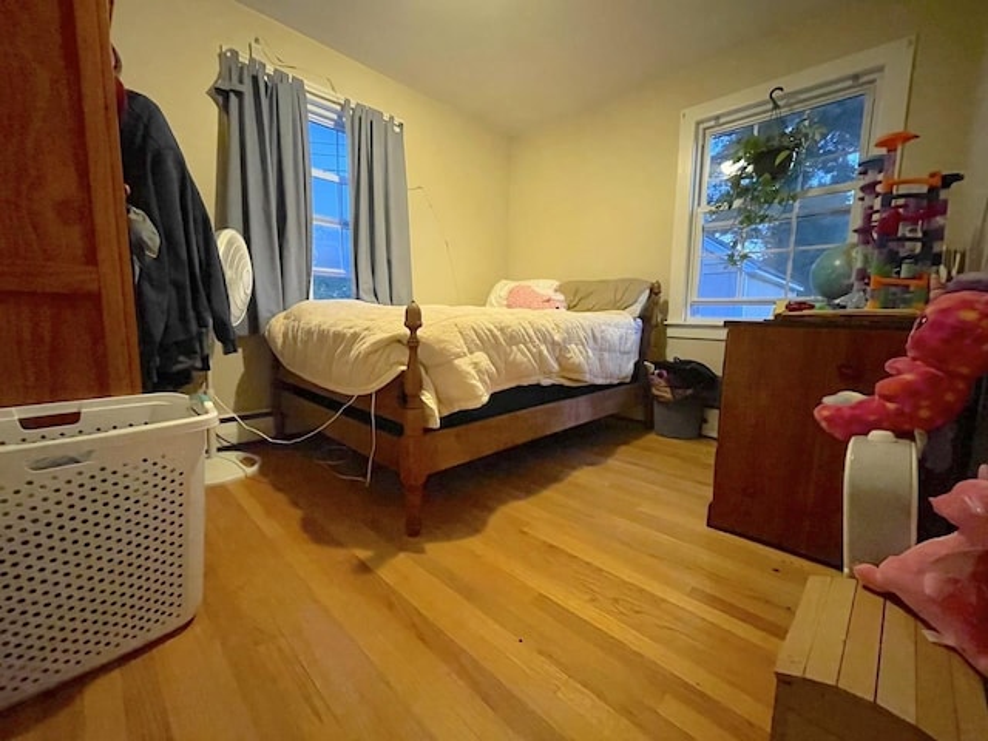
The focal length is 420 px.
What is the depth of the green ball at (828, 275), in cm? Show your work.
Endpoints: (832, 247), (832, 301)
Real size ~ 20.4 cm
Apparent size = 301 - 247 = 54 px
Distance from the camera = focal length * real size / apparent size = 420 * 20.4 / 54 = 158.7 cm
